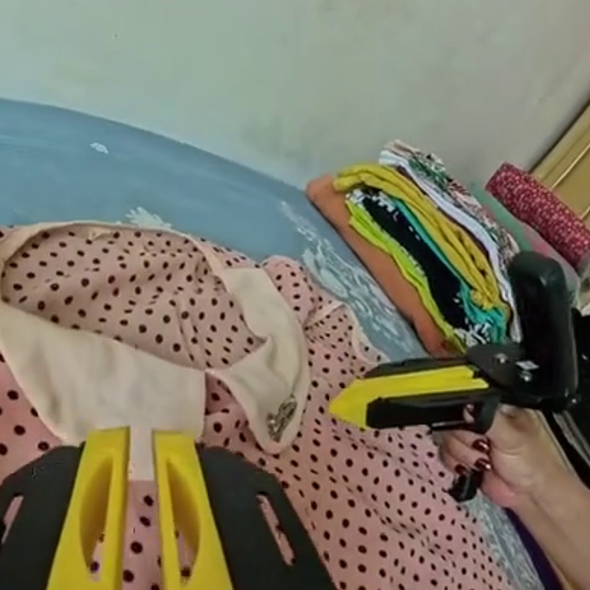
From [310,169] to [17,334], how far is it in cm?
98.4

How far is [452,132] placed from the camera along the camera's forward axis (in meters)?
1.376

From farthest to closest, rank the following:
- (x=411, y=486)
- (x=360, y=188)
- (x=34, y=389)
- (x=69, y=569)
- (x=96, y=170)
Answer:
(x=360, y=188) > (x=96, y=170) > (x=411, y=486) > (x=34, y=389) > (x=69, y=569)

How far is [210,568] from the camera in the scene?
0.068m

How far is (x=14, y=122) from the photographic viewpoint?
50.4cm

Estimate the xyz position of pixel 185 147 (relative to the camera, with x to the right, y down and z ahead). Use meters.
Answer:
(-0.184, -0.283, 0.796)

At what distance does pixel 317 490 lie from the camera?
1.075ft

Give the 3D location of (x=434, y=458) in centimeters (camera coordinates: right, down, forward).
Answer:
(17.8, 18.0, 49.7)

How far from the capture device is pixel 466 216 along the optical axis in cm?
85.0

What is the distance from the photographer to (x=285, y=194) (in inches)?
38.83

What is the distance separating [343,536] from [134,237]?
347 millimetres

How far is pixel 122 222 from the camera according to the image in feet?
1.499

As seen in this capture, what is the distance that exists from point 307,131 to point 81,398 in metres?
0.937

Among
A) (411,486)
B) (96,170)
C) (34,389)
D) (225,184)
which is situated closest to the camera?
(34,389)

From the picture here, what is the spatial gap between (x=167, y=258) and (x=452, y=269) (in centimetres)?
58.8

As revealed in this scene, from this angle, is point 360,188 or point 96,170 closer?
point 96,170

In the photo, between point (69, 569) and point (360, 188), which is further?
point (360, 188)

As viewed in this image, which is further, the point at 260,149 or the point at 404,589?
the point at 260,149

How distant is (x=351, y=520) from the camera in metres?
0.332

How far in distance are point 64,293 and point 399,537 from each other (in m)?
0.361

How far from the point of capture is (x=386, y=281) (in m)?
0.919

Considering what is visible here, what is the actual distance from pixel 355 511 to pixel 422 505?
0.129 metres

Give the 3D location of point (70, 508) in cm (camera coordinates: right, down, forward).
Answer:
(-4.6, 4.4, 7.3)
